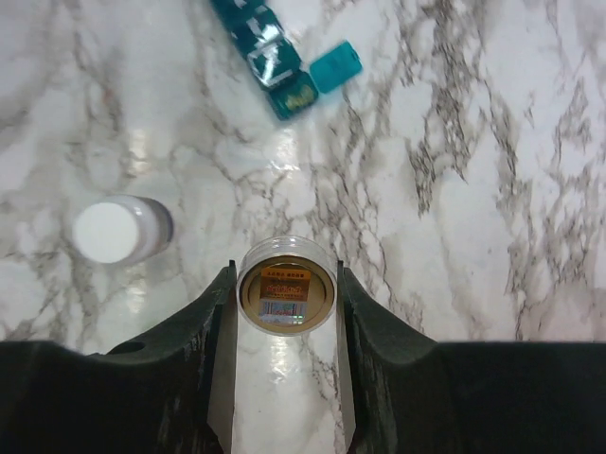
Pixel (252, 289) or pixel (507, 60): which one is farther away from the camera? pixel (507, 60)
Could you check which is nearer to the camera, pixel (376, 430) or pixel (141, 41)? pixel (376, 430)
How far into the scene is pixel (552, 32), counting from the camera, in cm? Roughly is fine. Spell it out. thirty-six centimetres
